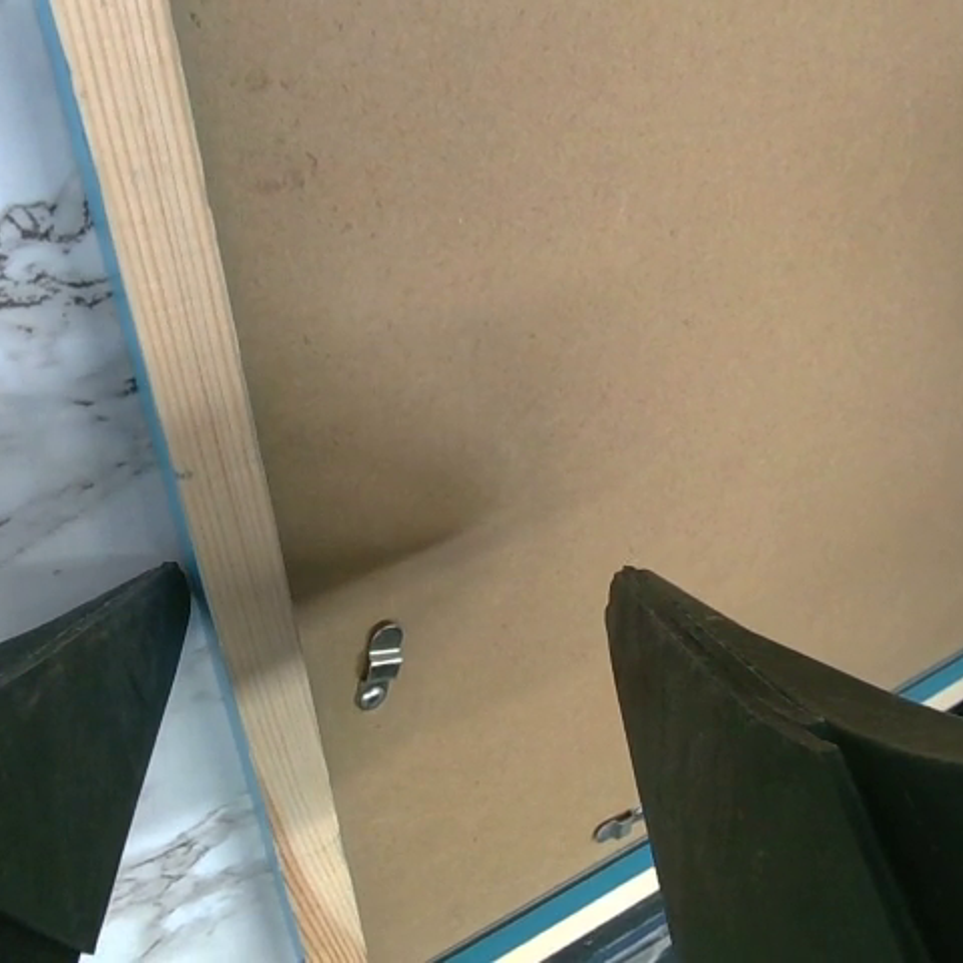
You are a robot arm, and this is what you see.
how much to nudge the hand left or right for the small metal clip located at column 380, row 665 0.2 inches left.
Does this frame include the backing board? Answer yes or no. Yes.
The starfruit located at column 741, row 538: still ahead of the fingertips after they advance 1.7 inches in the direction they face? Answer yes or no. Starfruit not visible.
